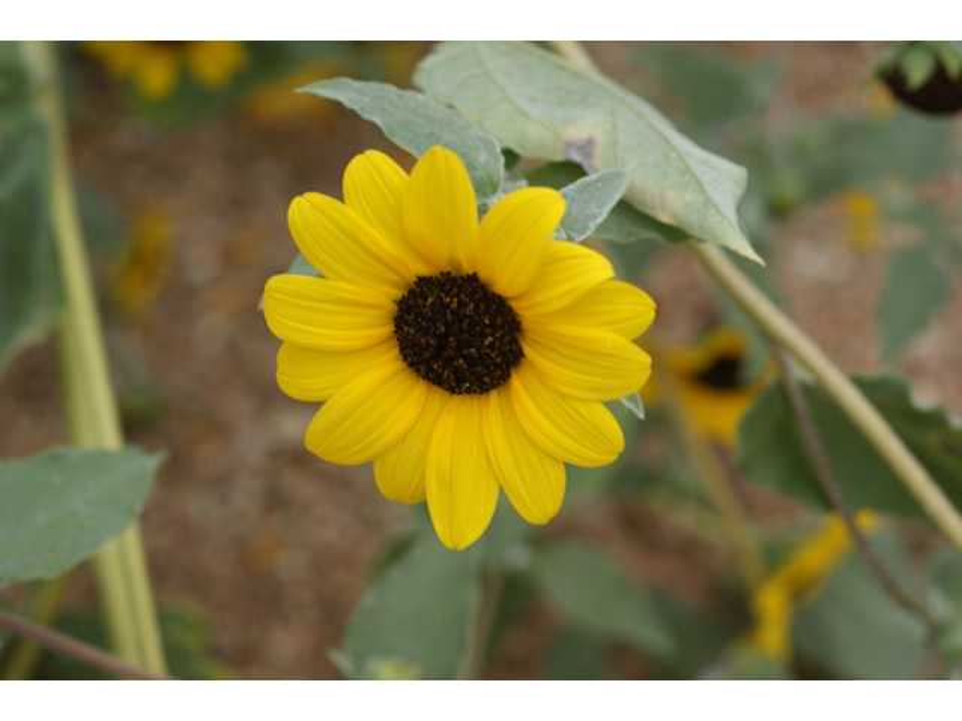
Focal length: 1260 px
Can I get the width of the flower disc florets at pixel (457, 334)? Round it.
From the image, the width of the flower disc florets at pixel (457, 334) is estimated at 2 cm.
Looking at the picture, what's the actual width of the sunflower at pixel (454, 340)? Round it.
The estimated width of the sunflower at pixel (454, 340) is 7 cm.
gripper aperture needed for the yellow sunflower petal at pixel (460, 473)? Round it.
The estimated width of the yellow sunflower petal at pixel (460, 473) is 1 cm.
